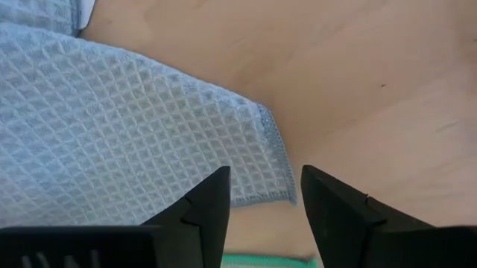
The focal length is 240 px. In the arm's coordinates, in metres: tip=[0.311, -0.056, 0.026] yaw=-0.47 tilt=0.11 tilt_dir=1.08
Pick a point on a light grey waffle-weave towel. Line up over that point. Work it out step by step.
Light grey waffle-weave towel: pixel (127, 127)
Where the gripper would land: (259, 159)
Error right in the image ≈ -0.073 m
Error up in the image ≈ 0.018 m
Image right, in the arm's axes = (cos(yaw), sin(yaw)) = (cos(-0.47), sin(-0.47)) = (0.892, -0.453)
Image up, in the arm's axes = (-sin(yaw), cos(yaw)) = (0.453, 0.892)
Move = error right · image right + error up · image up = -0.073 · (0.892, -0.453) + 0.018 · (0.453, 0.892) = (-0.057, 0.049) m
Goal = tip + move = (0.311, -0.056) + (-0.057, 0.049) = (0.254, -0.007) m
Distance to move = √((-0.057)² + 0.049²) = 0.075 m
Lined up before moving (within 0.02 m)? 0.075 ≥ 0.02, so no
